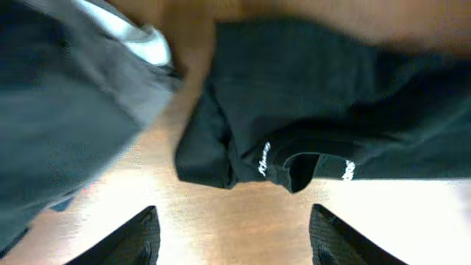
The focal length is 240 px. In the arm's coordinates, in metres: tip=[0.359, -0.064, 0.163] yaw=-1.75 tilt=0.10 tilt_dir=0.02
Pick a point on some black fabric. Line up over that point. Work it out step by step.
Black fabric: at (354, 107)
Where the gripper would land: (238, 116)
Offset right in the picture ≈ 0.116 m
Offset up in the picture ≈ 0.007 m
Picture right, in the arm's axes = (cos(yaw), sin(yaw)) = (cos(-1.75), sin(-1.75)) = (-0.178, -0.984)
Picture up, in the arm's axes = (-sin(yaw), cos(yaw)) = (0.984, -0.178)
Move = offset right × picture right + offset up × picture up = 0.116 × (-0.178, -0.984) + 0.007 × (0.984, -0.178) = (-0.014, -0.115) m
New position = tip + move = (0.359, -0.064) + (-0.014, -0.115) = (0.345, -0.179) m
Distance to move = √((-0.014)² + (-0.115)²) = 0.116 m
Lined up to begin with (within 0.02 m)? 0.116 ≥ 0.02, so no
